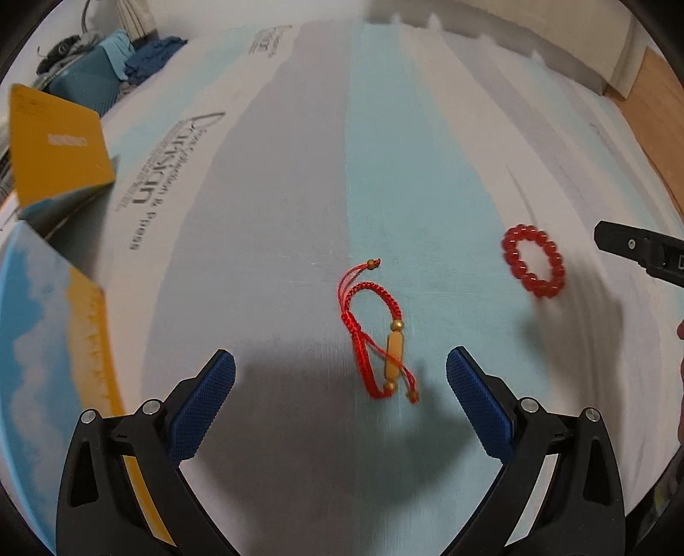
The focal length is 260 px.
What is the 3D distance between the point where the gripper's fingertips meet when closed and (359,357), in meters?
0.03

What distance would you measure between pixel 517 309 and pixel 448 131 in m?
0.24

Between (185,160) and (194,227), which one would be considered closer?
(194,227)

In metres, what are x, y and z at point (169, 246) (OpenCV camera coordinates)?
(-0.148, -0.029, 0.193)

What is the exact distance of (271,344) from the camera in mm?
159

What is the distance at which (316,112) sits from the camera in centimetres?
29.4

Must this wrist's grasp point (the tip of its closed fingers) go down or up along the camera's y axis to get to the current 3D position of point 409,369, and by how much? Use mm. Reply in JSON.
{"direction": "down", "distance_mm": 20}

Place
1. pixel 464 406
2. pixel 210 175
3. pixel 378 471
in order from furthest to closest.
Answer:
pixel 210 175 > pixel 378 471 > pixel 464 406

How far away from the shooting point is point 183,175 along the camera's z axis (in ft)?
0.79

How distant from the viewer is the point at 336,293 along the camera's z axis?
175 mm

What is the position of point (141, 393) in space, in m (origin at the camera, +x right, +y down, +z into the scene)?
(-0.144, 0.082, 0.138)

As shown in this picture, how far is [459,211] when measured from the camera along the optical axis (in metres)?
0.21

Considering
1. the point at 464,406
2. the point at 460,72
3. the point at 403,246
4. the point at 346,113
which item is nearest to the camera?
the point at 464,406

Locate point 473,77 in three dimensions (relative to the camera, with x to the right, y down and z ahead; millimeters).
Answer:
(310, -469, 409)

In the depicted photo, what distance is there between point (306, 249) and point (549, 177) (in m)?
0.34

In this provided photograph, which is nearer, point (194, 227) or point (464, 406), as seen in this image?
point (464, 406)

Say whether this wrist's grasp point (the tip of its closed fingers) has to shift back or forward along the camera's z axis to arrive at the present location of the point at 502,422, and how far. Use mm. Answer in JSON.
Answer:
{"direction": "back", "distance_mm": 70}

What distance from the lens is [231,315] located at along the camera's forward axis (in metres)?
0.17

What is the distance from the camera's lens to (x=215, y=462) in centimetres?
12.2

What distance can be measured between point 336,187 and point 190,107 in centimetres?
36.7

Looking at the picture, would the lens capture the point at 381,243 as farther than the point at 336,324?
Yes

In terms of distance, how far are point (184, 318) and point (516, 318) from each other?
0.24 meters

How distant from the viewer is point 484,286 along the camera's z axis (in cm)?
17.7

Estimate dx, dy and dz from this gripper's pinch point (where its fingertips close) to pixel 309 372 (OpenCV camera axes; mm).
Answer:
(-18, 20, 21)

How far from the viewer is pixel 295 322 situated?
0.17m

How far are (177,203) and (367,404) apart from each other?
0.807ft

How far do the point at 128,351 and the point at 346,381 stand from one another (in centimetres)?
16.8
